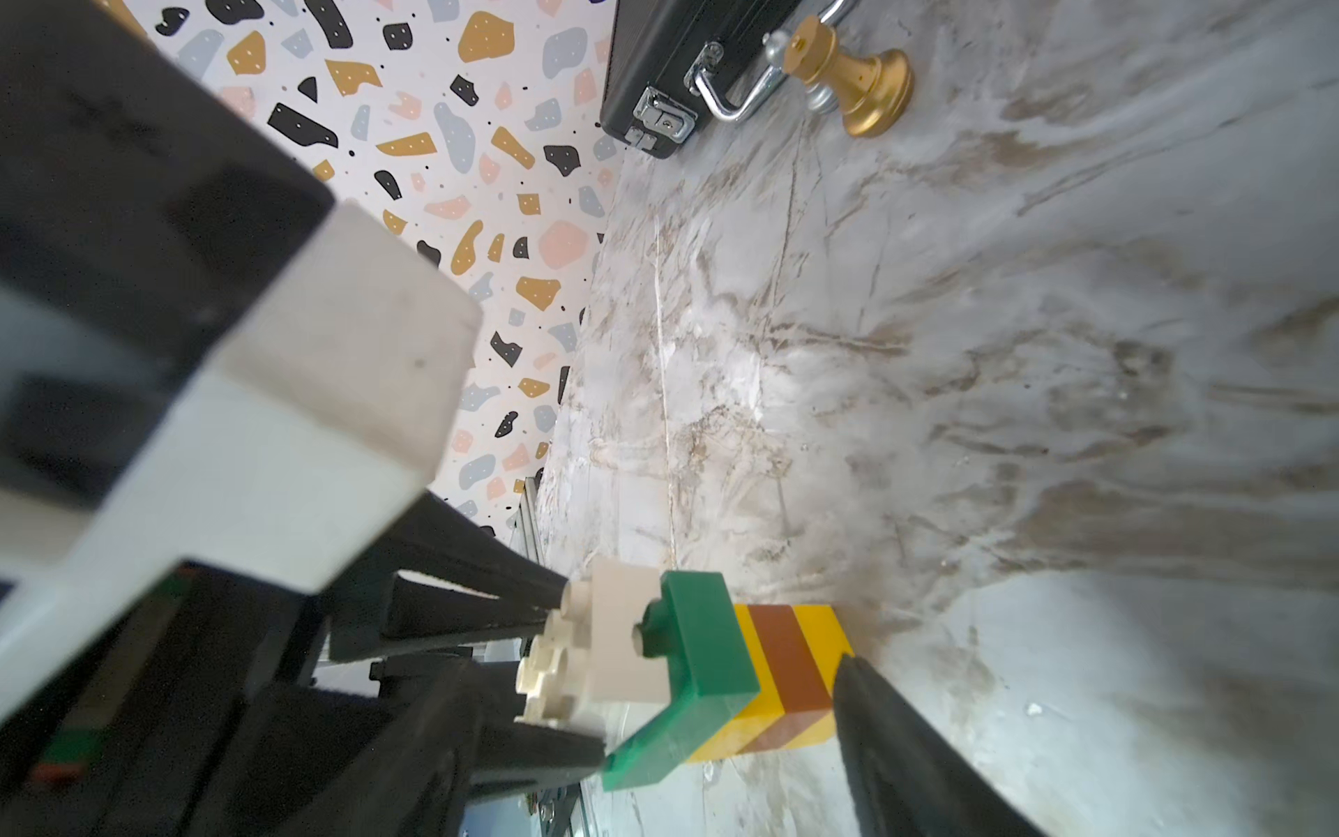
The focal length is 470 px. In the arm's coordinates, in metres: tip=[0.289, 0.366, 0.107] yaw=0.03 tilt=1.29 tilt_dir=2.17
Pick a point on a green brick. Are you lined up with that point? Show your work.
Green brick: pixel (696, 672)
Spot straight below the gripper: (946, 684)
Offset right in the picture ≈ -0.013 m
Offset up in the picture ≈ 0.002 m
Picture right, in the arm's axes = (cos(yaw), sin(yaw)) = (cos(0.03), sin(0.03)) = (1.000, 0.030)
Picture up, in the arm's axes = (-sin(yaw), cos(yaw)) = (-0.030, 1.000)
Move = offset right × picture right + offset up × picture up = -0.013 × (1.000, 0.030) + 0.002 × (-0.030, 1.000) = (-0.013, 0.002) m
Target = tip + move = (0.289, 0.366) + (-0.013, 0.002) = (0.276, 0.368) m
Length of the move = √((-0.013)² + 0.002²) = 0.013 m
Lined up (within 0.02 m)? 0.013 < 0.02, so yes
